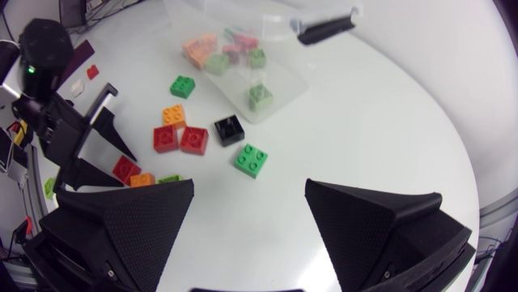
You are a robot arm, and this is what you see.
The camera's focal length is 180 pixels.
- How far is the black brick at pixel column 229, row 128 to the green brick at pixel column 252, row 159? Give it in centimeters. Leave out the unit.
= 5.4
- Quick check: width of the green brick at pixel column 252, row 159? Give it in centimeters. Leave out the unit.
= 3.4
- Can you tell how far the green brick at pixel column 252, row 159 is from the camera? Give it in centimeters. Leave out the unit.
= 22.7
